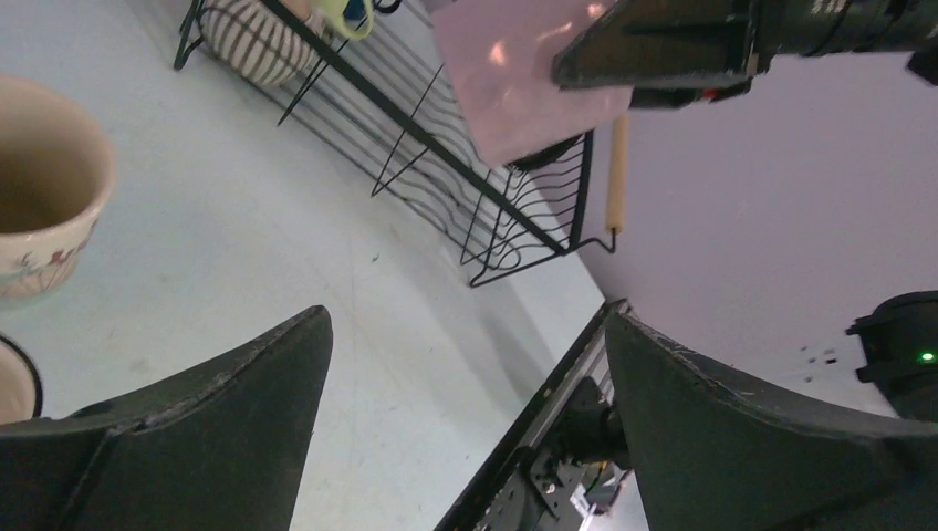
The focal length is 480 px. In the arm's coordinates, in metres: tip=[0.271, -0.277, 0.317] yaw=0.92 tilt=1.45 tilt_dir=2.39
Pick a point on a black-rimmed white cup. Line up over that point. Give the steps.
Black-rimmed white cup: pixel (21, 387)
Spot straight below the gripper: (204, 452)
Error right in the picture ≈ -0.110 m
Error up in the picture ≈ 0.007 m
Picture right, in the arm's axes = (cos(yaw), sin(yaw)) = (cos(0.92), sin(0.92)) = (0.606, 0.796)
Picture up, in the arm's axes = (-sin(yaw), cos(yaw)) = (-0.796, 0.606)
Move = error right × picture right + error up × picture up = -0.110 × (0.606, 0.796) + 0.007 × (-0.796, 0.606) = (-0.072, -0.083) m
New position = tip + move = (0.271, -0.277) + (-0.072, -0.083) = (0.199, -0.360) m
Distance to move = √((-0.072)² + (-0.083)²) = 0.110 m
Already lined up (within 0.02 m)? 0.110 ≥ 0.02, so no
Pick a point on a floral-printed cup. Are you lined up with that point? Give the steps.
Floral-printed cup: pixel (56, 157)
Spot straight below the gripper: (204, 452)
Error right in the picture ≈ -0.141 m
Error up in the picture ≈ 0.131 m
Picture right, in the arm's axes = (cos(yaw), sin(yaw)) = (cos(0.92), sin(0.92)) = (0.606, 0.796)
Picture up, in the arm's axes = (-sin(yaw), cos(yaw)) = (-0.796, 0.606)
Move = error right × picture right + error up × picture up = -0.141 × (0.606, 0.796) + 0.131 × (-0.796, 0.606) = (-0.190, -0.033) m
New position = tip + move = (0.271, -0.277) + (-0.190, -0.033) = (0.081, -0.310) m
Distance to move = √((-0.190)² + (-0.033)²) = 0.193 m
Lined up (within 0.02 m)? 0.193 ≥ 0.02, so no
